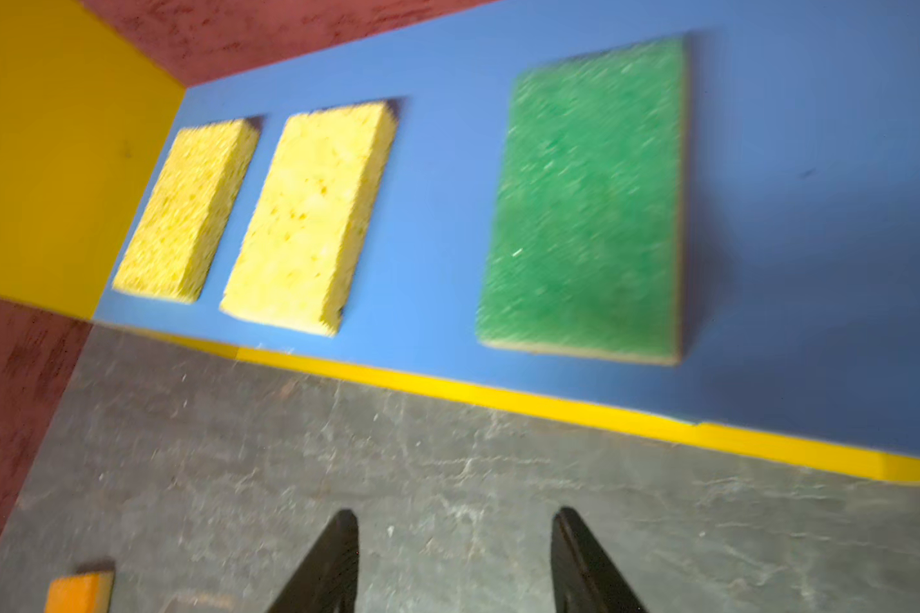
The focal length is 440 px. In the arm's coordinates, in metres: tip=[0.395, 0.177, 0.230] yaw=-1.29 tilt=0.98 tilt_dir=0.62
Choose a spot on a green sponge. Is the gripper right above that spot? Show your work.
Green sponge: at (581, 292)
Where the gripper would land: (599, 513)
Offset right in the picture ≈ 0.029 m, ignoring height (the point only appears left of the landing spot because of the viewpoint)
Offset up in the picture ≈ 0.069 m
Picture right, in the arm's axes = (cos(yaw), sin(yaw)) = (cos(-1.29), sin(-1.29)) = (0.277, -0.961)
Picture up, in the arm's axes = (-sin(yaw), cos(yaw)) = (0.961, 0.277)
Move = offset right × picture right + offset up × picture up = 0.029 × (0.277, -0.961) + 0.069 × (0.961, 0.277) = (0.074, -0.009) m
New position = tip + move = (0.395, 0.177) + (0.074, -0.009) = (0.469, 0.168) m
Length of the move = √(0.074² + (-0.009)²) = 0.075 m
Lined up (within 0.02 m)? 0.075 ≥ 0.02, so no
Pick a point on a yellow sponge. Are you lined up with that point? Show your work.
Yellow sponge: at (289, 284)
Where the gripper would land: (599, 513)
Offset right in the picture ≈ -0.113 m
Offset up in the picture ≈ 0.102 m
Picture right, in the arm's axes = (cos(yaw), sin(yaw)) = (cos(-1.29), sin(-1.29)) = (0.277, -0.961)
Picture up, in the arm's axes = (-sin(yaw), cos(yaw)) = (0.961, 0.277)
Move = offset right × picture right + offset up × picture up = -0.113 × (0.277, -0.961) + 0.102 × (0.961, 0.277) = (0.067, 0.137) m
New position = tip + move = (0.395, 0.177) + (0.067, 0.137) = (0.462, 0.314) m
Length of the move = √(0.067² + 0.137²) = 0.153 m
Lined up (within 0.02 m)? 0.153 ≥ 0.02, so no
